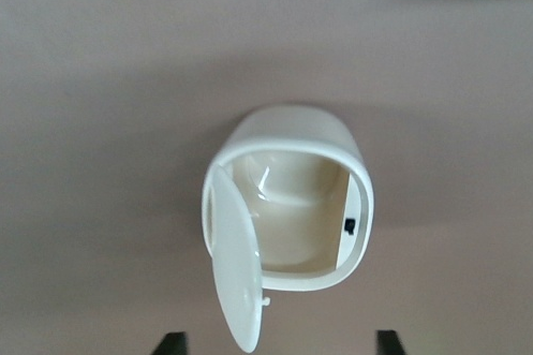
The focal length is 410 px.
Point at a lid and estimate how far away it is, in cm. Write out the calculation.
Location: (234, 237)
Endpoints: (224, 170), (247, 352)
Span in the image = √((247 − 224)² + (352 − 170)²) = 183 px
Physical span ≈ 13.0 cm
Depth = focal length × physical span / span in the image = 410 × 13.0 / 183 = 29.1 cm
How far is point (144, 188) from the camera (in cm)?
45.9
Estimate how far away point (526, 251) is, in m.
0.485
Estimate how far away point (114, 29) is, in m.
0.386
